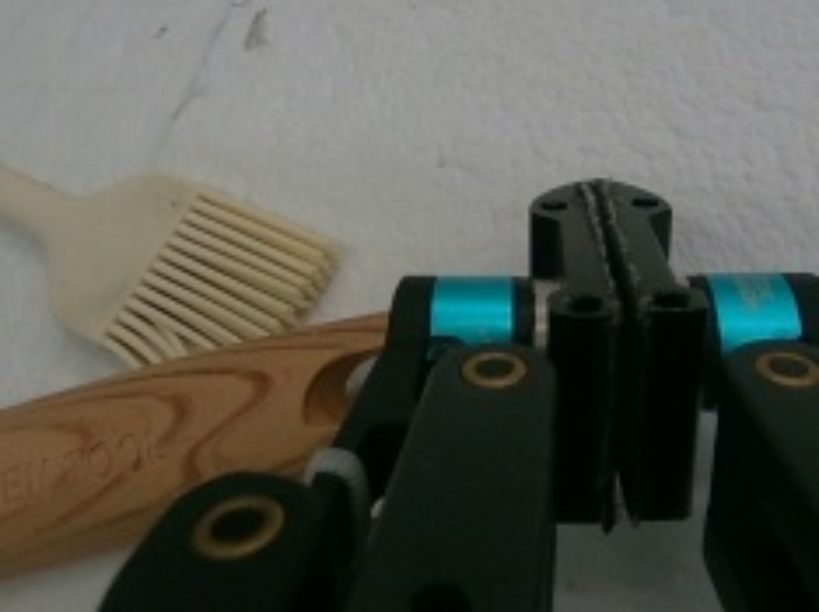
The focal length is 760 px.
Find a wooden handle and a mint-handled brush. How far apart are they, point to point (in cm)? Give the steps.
Wooden handle: at (36, 484), depth: about 10.6 cm
Mint-handled brush: at (187, 274), depth: about 12.4 cm
Difference in the image plane: about 3.1 cm
Depth difference = 12.4 - 10.6 = 1.8 cm
Straight-line distance = sqrt(difference in the image plane^2 + depth difference^2) = sqrt(3.1^2 + 1.8^2) = 3.6 cm
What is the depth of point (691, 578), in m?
0.091
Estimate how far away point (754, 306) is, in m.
0.077
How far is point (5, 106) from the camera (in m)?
0.168
